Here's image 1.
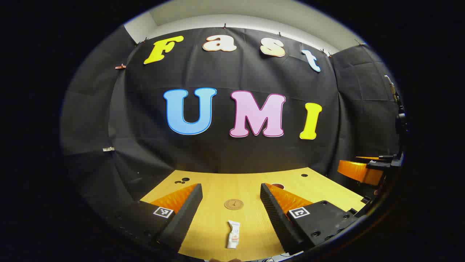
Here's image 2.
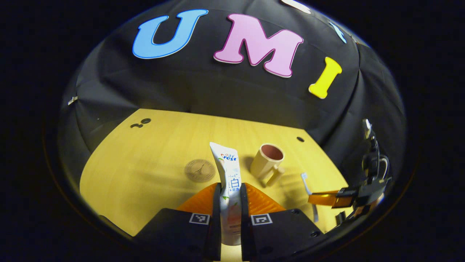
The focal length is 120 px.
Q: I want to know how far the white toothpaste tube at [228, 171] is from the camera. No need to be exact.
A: 13 cm or so.
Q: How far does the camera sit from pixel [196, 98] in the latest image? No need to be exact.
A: It's 52 cm away.
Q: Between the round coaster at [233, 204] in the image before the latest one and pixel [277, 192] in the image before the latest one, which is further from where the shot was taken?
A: Looks like the round coaster at [233, 204] in the image before the latest one.
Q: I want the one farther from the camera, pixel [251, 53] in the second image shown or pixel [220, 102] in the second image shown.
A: I think pixel [220, 102] in the second image shown.
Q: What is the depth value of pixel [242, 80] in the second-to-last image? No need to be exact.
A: 65 cm from the camera.
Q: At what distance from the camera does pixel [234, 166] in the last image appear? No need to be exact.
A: 14 cm.
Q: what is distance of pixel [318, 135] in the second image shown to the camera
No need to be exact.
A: I'd say 70 cm.
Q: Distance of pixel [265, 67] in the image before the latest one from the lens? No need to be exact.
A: It's about 63 cm away.
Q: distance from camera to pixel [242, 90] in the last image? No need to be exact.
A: 50 cm from the camera.
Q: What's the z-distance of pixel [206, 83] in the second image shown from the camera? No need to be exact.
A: Depth: 46 cm.
